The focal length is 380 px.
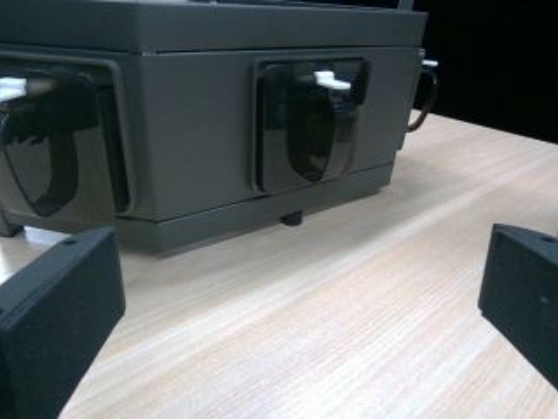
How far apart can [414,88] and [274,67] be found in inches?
5.56

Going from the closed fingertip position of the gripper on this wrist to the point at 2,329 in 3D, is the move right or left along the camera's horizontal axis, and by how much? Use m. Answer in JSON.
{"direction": "left", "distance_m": 0.049}

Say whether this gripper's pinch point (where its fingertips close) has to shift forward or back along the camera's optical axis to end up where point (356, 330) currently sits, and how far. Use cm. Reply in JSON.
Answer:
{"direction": "forward", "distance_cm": 7.6}

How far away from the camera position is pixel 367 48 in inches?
9.66

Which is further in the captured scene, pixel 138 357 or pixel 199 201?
pixel 199 201

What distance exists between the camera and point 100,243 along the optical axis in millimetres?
83

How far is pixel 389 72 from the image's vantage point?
269 millimetres

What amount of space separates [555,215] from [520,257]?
0.966 feet

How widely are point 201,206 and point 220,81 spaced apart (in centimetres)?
7.3

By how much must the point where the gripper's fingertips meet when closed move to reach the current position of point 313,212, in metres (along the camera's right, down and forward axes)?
(0.019, -0.005, 0.185)

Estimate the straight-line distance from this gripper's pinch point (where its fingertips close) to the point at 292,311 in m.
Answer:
0.098

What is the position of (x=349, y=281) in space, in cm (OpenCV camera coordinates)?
(4.1, 4.3, 22.3)

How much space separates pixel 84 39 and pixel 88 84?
24 millimetres

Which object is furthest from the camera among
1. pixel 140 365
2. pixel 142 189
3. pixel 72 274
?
pixel 142 189

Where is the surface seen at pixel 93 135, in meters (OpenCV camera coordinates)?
(-0.089, -0.036, 0.178)

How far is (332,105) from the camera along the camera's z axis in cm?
21.4

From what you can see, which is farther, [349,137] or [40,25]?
[349,137]

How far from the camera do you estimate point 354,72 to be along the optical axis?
23.9cm

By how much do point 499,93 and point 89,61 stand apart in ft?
3.374

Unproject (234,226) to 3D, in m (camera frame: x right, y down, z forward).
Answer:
(-0.030, 0.011, 0.249)

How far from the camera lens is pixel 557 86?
856 millimetres

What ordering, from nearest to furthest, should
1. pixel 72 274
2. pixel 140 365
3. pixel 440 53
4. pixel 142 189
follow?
pixel 72 274
pixel 140 365
pixel 142 189
pixel 440 53

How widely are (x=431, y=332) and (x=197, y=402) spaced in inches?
4.62

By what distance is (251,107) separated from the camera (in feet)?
0.706

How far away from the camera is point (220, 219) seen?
240mm

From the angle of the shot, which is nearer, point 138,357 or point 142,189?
point 138,357

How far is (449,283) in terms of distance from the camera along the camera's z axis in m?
0.227
